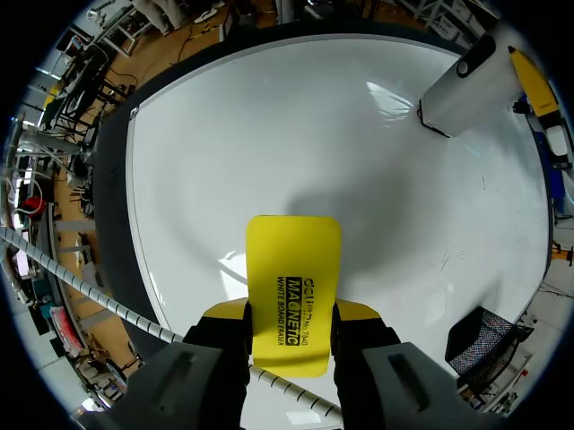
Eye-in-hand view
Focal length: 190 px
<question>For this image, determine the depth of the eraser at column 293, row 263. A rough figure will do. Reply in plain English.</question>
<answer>The depth of the eraser at column 293, row 263 is 90mm.</answer>
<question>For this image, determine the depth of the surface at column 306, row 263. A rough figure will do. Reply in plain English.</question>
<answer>The depth of the surface at column 306, row 263 is 90mm.</answer>
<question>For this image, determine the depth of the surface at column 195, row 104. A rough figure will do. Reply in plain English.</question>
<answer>The depth of the surface at column 195, row 104 is 170mm.</answer>
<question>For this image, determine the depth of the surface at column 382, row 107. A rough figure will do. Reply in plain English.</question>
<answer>The depth of the surface at column 382, row 107 is 154mm.</answer>
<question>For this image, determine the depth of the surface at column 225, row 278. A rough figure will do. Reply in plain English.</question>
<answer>The depth of the surface at column 225, row 278 is 166mm.</answer>
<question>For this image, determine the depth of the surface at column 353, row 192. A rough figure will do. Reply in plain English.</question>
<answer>The depth of the surface at column 353, row 192 is 158mm.</answer>
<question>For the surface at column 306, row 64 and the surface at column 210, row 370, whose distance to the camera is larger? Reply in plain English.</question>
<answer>Between the surface at column 210, row 370 and the surface at column 306, row 64, the one that lies farther from the camera is the surface at column 306, row 64.</answer>
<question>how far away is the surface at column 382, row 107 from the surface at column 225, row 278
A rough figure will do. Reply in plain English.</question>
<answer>The distance separating the surface at column 225, row 278 and the surface at column 382, row 107 is roughly 233mm.</answer>
